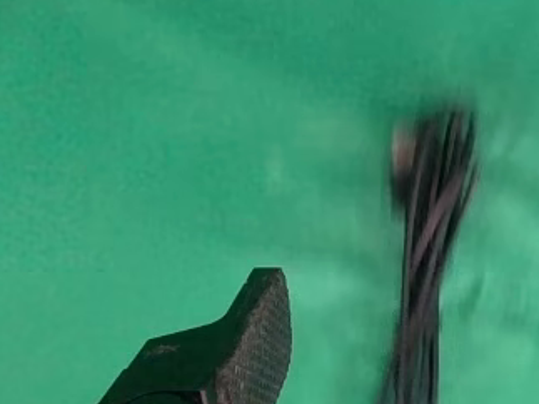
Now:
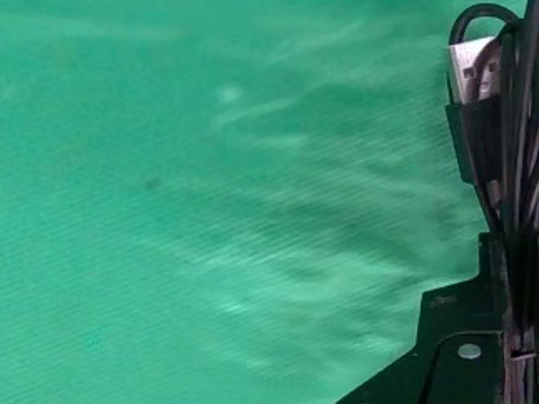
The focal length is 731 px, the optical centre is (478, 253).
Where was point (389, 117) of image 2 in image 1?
[377, 187]
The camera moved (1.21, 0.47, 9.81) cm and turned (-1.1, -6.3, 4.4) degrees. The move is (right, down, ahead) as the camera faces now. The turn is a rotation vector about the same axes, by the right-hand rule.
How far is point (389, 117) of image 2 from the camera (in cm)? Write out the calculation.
Same point in image 1: (377, 187)
Lens distortion: small
With the camera's turn undone = (377, 187) rotated by (1.1, 6.3, -4.4) degrees = (453, 178)
Parallax in x = 453 - 389 = 64 px
Pixels from centre = 453 - 478 = -25 px
Depth = (focal length * move right - pixels from centre * move ahead) / parallax = (731 * 1.21 - (-25) * 9.81) / 64 = (884.51 - (-245.25)) / 64 = 1129.76 / 64 = 17.7 cm
